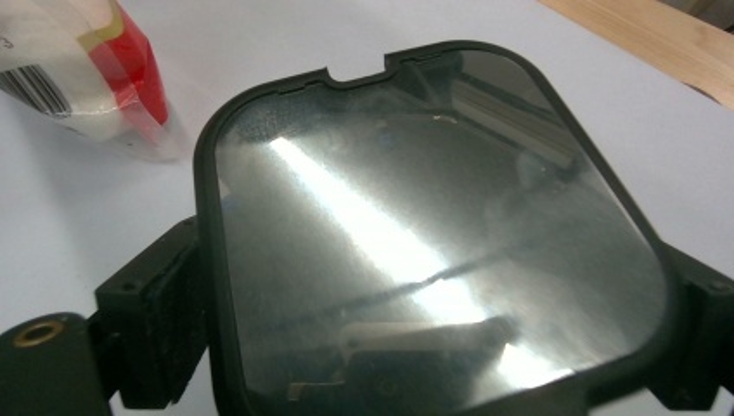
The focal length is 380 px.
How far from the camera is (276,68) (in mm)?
204

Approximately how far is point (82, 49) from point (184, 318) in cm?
11.7

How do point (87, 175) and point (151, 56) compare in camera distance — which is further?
point (87, 175)

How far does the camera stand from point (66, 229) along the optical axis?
161mm

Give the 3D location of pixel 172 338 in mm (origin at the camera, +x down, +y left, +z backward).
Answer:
(24, 35, -68)

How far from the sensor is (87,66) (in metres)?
0.135

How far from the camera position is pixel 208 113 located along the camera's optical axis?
0.190 metres

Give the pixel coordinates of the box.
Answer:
(416, 227)

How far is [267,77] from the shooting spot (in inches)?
7.91

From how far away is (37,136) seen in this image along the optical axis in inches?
7.41

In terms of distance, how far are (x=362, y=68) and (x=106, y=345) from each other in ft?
0.575

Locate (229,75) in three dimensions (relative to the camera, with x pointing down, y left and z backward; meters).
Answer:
(-0.073, 0.074, -0.203)

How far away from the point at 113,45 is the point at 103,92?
0.061 ft

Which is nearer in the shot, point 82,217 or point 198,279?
point 198,279

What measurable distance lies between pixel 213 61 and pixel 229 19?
0.036 metres

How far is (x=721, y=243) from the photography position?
143 mm

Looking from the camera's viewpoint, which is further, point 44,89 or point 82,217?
point 82,217

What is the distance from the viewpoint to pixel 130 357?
0.064m
